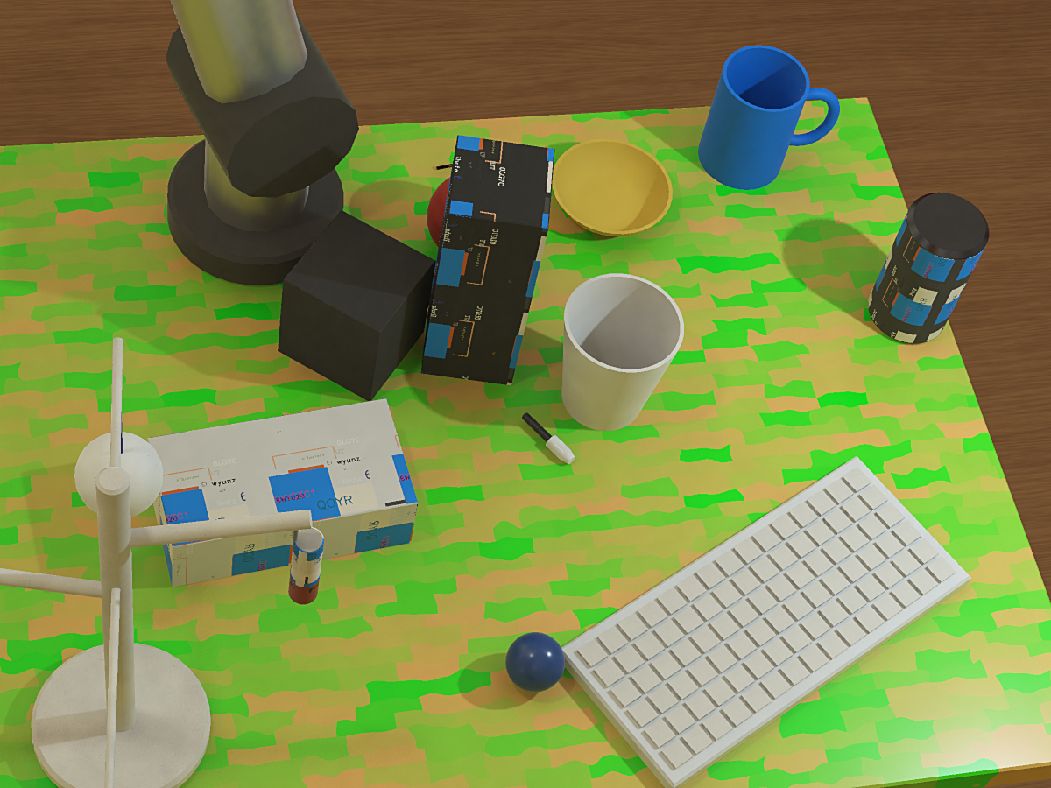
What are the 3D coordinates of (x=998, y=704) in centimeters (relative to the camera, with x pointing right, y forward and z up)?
(34.8, 159.0, -22.9)

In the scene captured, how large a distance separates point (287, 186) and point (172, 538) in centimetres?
43.8

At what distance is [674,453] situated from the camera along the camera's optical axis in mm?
1675

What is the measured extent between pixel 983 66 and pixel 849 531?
1.743m

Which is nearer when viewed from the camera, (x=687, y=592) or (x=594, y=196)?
(x=687, y=592)

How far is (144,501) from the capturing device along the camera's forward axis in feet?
4.569

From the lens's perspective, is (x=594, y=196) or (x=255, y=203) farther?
(x=594, y=196)

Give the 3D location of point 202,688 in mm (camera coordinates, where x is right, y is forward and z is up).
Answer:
(-224, 1496, -204)

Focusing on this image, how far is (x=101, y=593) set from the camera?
1.316 meters

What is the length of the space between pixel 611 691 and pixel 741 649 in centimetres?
10.4

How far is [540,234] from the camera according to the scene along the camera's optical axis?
153.1 cm

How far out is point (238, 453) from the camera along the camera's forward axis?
155.2 centimetres

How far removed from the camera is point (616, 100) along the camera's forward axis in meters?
3.077

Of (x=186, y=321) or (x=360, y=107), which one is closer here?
(x=186, y=321)

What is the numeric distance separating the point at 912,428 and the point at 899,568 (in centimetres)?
14.3

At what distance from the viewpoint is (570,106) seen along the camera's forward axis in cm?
305.8

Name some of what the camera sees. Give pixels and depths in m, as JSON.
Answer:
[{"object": "box", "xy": [487, 259], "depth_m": 1.559}, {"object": "plug", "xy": [550, 440], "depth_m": 1.653}]

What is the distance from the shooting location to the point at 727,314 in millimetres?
1758
